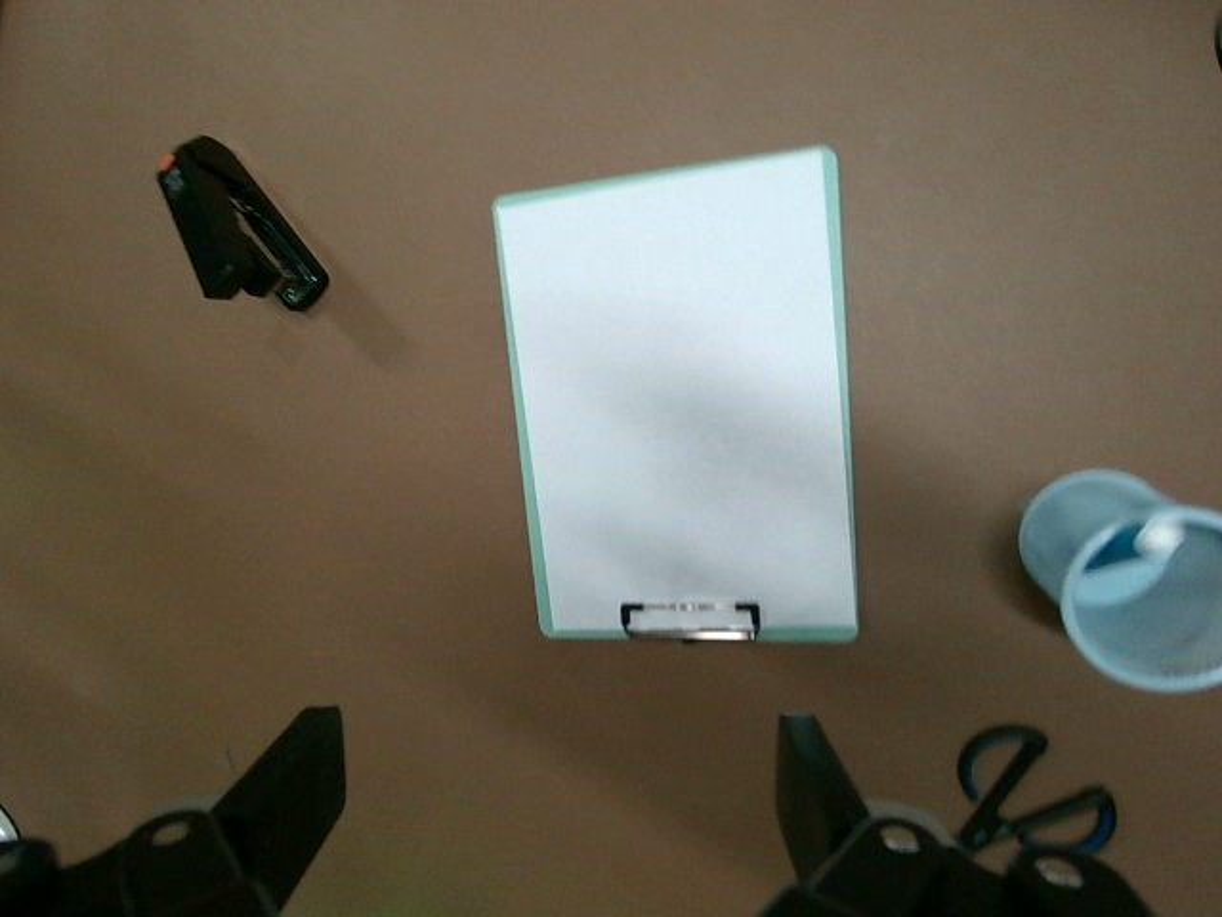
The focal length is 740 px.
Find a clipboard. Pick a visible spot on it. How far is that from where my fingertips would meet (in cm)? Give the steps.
Where the fingertips would meet: pixel (567, 731), depth ≈ 16.4 cm
Clipboard: pixel (676, 295), depth ≈ 47.5 cm
Forward = object depth - fingertip depth = 47.5 - 16.4 = 31.1 cm
Right of the fingertips ≈ 5.0 cm
Down from the fingertips ≈ -16.7 cm
Straight-line distance = √(forward² + right² + down²) = √(31.1² + 5.0² + (-16.7)²) = 35.7 cm
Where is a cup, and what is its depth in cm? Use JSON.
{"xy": [1121, 554], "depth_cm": 42.6}
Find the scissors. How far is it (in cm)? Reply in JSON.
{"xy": [986, 830], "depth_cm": 47.8}
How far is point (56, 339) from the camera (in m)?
0.615
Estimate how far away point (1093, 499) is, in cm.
39.1
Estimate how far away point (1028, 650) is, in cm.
45.6
